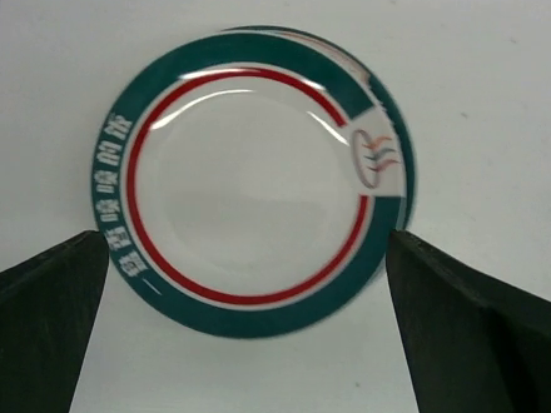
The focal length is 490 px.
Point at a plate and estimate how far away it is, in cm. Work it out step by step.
Position in the image: (253, 172)
Opposite edges: (195, 42), (313, 322)
Size in the image = √((313 - 195)² + (322 - 42)²) = 304 px
Actual size ≈ 20.5 cm
Depth = focal length × actual size / size in the image = 490 × 20.5 / 304 = 33.0 cm
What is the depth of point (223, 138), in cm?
35.4
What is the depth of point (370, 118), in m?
0.352
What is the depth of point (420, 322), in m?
0.118
